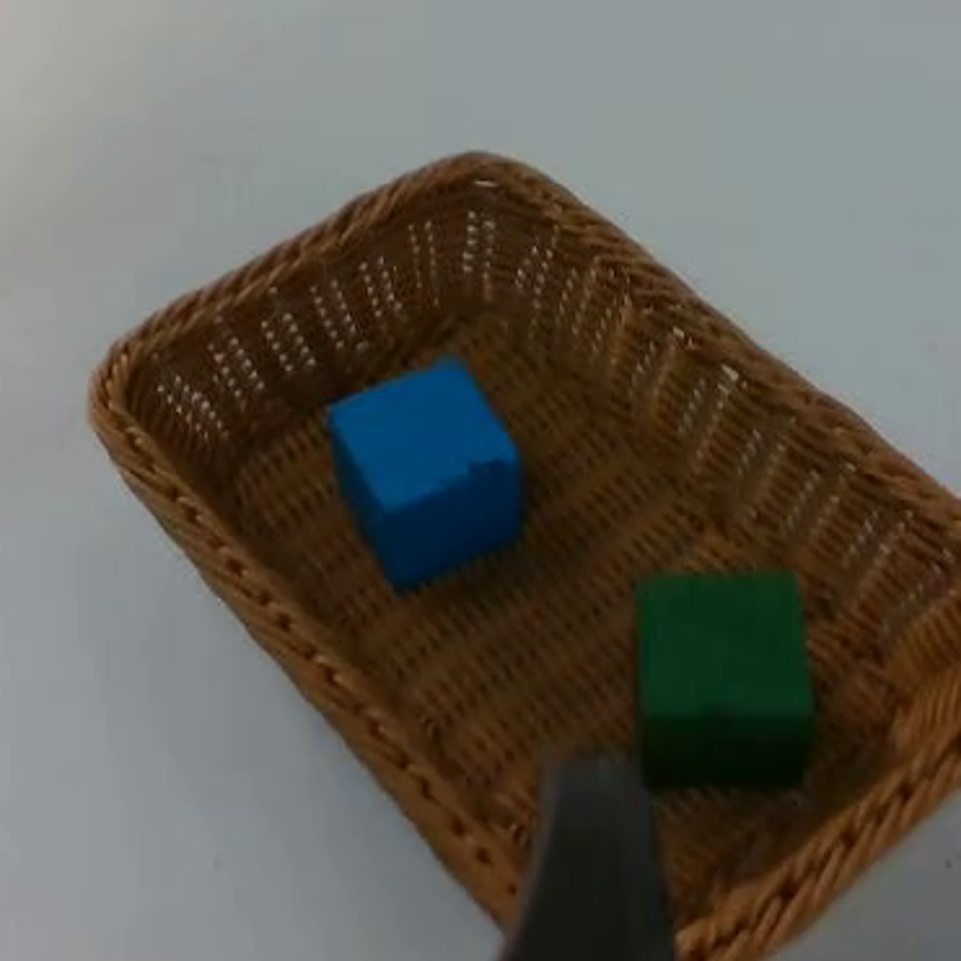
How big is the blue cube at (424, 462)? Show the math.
Real size ≈ 6.7 cm
Edge pixels: (387, 382), (469, 558)
Size in the image = √((469 - 387)² + (558 - 382)²) = 194 px
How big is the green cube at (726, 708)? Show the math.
Real size ≈ 6.3 cm
Edge pixels: (726, 576), (726, 783)
Size in the image = 783 - 576 = 207 px
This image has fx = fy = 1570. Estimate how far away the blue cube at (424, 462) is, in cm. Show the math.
Depth = focal length · real size / size in the image = 1570 · 6.7 / 194 = 54.2 cm
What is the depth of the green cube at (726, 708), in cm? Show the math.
Depth = focal length · real size / size in the image = 1570 · 6.3 / 207 = 47.8 cm
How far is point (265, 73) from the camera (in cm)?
72.6
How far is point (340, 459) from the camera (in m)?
0.534
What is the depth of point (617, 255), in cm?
56.2
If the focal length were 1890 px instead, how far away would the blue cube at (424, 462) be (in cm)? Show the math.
Depth = focal length · real size / size in the image = 1890 · 6.7 / 194 = 65.3 cm
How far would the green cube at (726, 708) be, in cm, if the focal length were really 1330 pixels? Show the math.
Depth = focal length · real size / size in the image = 1330 · 6.3 / 207 = 40.5 cm
